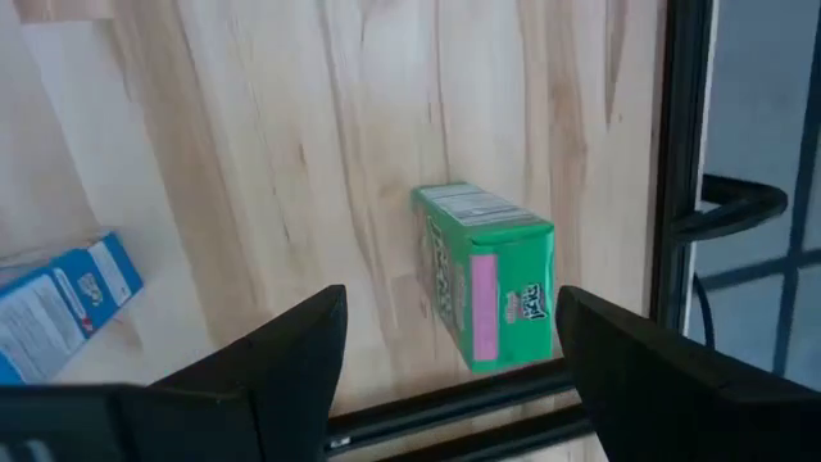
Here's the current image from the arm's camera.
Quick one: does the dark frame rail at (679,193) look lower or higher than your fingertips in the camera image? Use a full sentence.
In the camera image, the dark frame rail at (679,193) appears higher than the fingertips.
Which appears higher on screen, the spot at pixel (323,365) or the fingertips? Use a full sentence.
In the shot, the fingertips appear higher than the spot at pixel (323,365).
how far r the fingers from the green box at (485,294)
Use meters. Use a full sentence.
The green box at (485,294) lies roughly 0.080 meters from the fingertips.
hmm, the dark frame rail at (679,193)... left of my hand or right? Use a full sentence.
Relative to the gripper, the dark frame rail at (679,193) is on the right.
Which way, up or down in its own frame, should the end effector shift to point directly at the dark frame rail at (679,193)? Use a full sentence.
In the gripper frame, the vertical direction toward the dark frame rail at (679,193) is down.
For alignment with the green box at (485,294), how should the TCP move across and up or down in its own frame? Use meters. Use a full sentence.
The in-plane displacement from the gripper axis to the green box at (485,294) amounts to 0.021 meters to the right and 0.035 meters down.
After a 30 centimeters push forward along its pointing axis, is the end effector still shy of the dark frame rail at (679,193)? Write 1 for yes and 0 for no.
0
